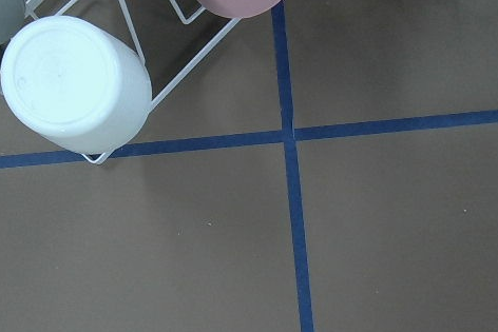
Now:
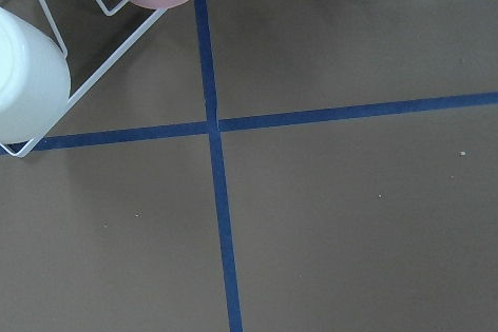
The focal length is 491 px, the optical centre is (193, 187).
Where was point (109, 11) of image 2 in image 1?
[186, 19]
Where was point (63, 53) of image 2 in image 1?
[142, 62]
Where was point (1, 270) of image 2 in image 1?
[78, 273]
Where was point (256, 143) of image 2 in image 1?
[333, 153]
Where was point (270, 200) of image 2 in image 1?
[347, 212]
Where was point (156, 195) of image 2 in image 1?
[230, 204]
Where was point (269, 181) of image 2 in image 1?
[346, 192]
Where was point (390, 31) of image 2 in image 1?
[480, 36]
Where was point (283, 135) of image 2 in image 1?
[361, 145]
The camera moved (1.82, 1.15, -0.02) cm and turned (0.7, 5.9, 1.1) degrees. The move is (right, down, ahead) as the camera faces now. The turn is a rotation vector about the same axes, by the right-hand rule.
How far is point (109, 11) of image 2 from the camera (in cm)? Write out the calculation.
Same point in image 1: (186, 19)
Lens distortion: small
With the camera's turn undone = (186, 19) rotated by (-0.7, -5.9, -1.1) degrees = (132, 25)
Disparity in x = 132 - 109 = 23 px
Pixels from centre = 132 - 193 = -61 px
Depth = (focal length × move right - pixels from centre × move ahead) / disparity = (491 × 1.82 - (-61) × (-0.02)) / 23 = (893.62 - 1.22) / 23 = 892.4 / 23 = 38.8 cm
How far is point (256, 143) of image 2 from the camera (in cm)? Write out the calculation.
Same point in image 1: (333, 153)
Lens distortion: small
With the camera's turn undone = (333, 153) rotated by (-0.7, -5.9, -1.1) degrees = (279, 158)
Disparity in x = 279 - 256 = 23 px
Pixels from centre = 279 - 193 = 86 px
Depth = (focal length × move right - pixels from centre × move ahead) / disparity = (491 × 1.82 - 86 × (-0.02)) / 23 = (893.62 - (-1.72)) / 23 = 895.34 / 23 = 38.9 cm
